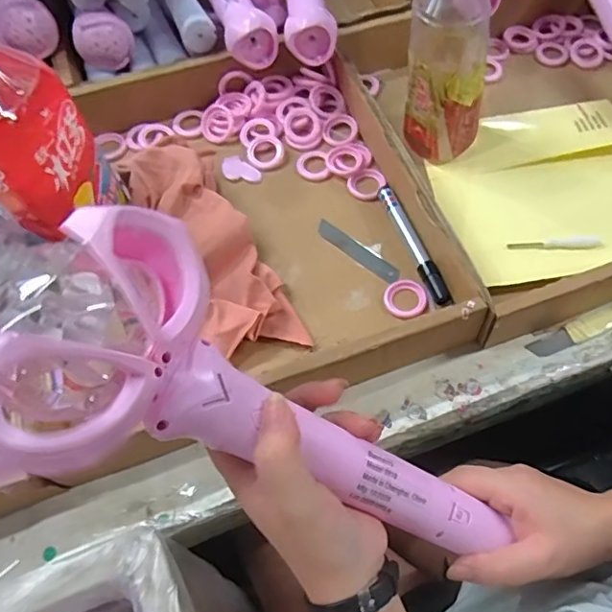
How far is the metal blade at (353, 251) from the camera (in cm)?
50.2
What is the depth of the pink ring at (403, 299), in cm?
47.3
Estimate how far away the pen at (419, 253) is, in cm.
49.1
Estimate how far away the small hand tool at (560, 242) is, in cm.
49.8
